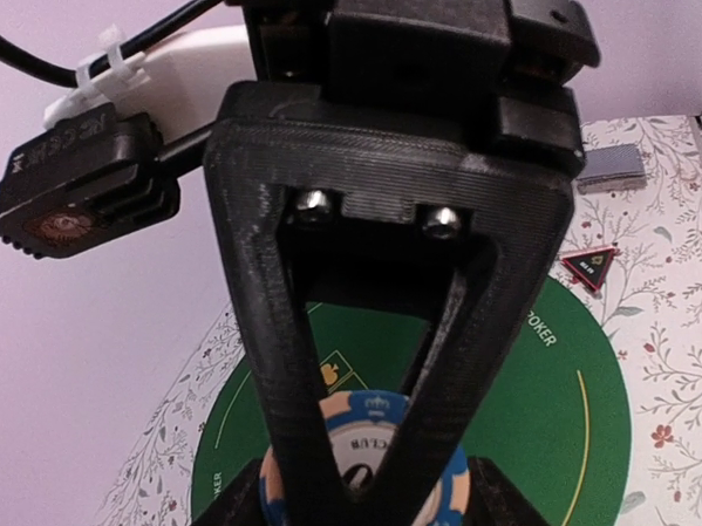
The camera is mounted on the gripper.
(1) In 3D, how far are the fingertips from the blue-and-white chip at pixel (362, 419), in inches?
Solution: Approximately 1.3 in.
